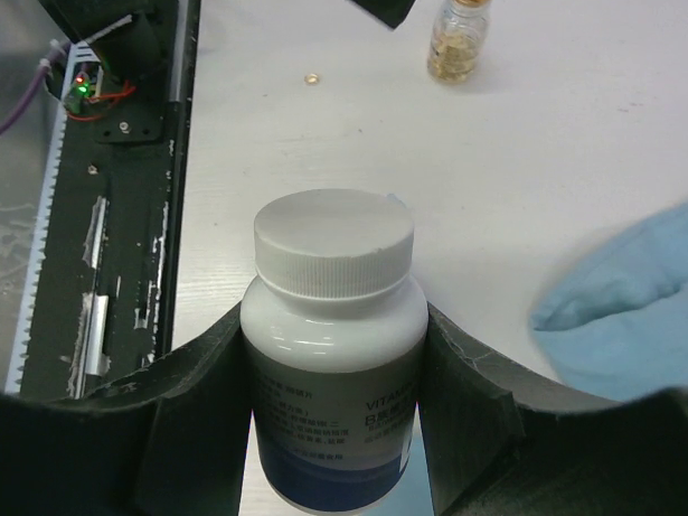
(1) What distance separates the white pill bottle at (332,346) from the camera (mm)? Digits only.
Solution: 94
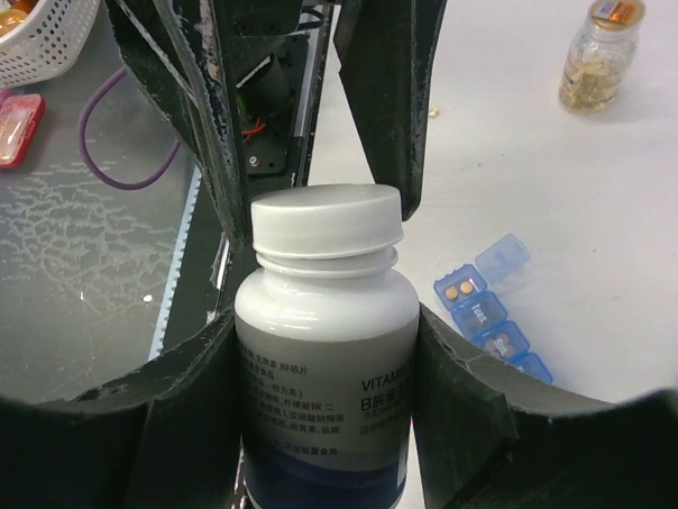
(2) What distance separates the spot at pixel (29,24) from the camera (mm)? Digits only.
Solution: 551
